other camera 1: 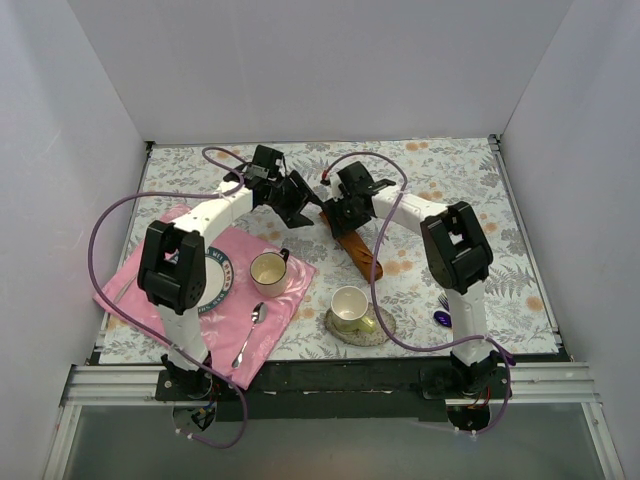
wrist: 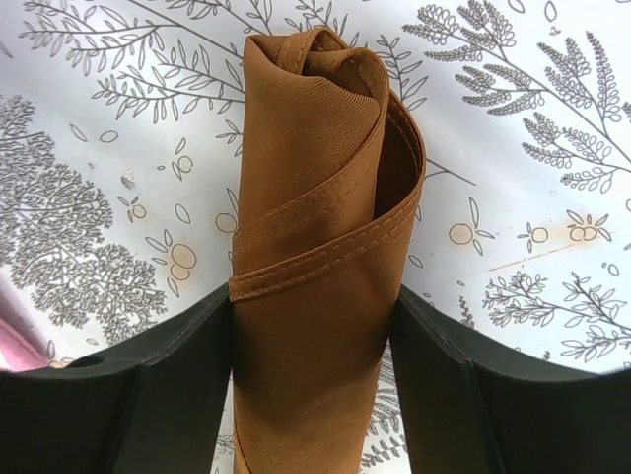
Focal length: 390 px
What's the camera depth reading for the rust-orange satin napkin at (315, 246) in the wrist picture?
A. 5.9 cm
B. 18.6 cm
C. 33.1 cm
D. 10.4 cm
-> D
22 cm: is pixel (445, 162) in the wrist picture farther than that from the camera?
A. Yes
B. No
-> B
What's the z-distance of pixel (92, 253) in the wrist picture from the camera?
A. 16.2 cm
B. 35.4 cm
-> A
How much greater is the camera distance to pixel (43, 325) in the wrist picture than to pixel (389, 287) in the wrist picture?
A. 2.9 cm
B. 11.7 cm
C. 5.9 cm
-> C
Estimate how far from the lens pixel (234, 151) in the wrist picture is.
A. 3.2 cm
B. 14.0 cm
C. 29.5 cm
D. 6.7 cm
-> B
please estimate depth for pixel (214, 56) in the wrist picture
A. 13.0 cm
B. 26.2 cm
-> A
